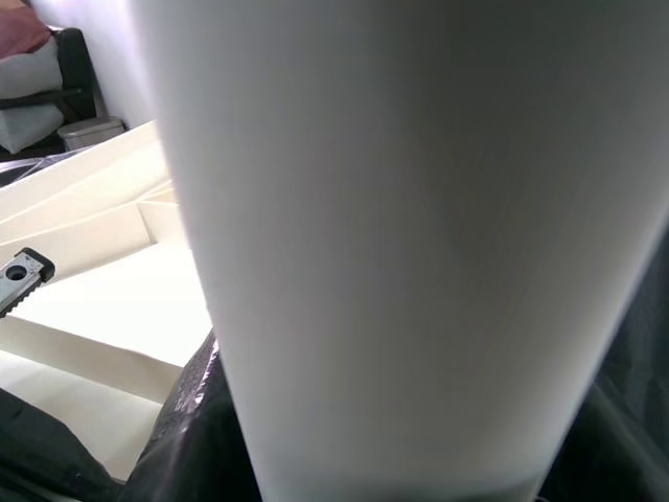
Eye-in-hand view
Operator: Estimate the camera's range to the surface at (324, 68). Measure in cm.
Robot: 3.4 cm.
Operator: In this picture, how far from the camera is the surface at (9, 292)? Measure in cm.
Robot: 14.5 cm.
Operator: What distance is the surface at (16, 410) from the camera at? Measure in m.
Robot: 0.133 m.
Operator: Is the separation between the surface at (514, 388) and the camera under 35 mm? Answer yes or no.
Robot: No.
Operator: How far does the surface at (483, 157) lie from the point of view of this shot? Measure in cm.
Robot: 3.7 cm.
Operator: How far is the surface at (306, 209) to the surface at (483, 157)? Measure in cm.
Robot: 1.7 cm.
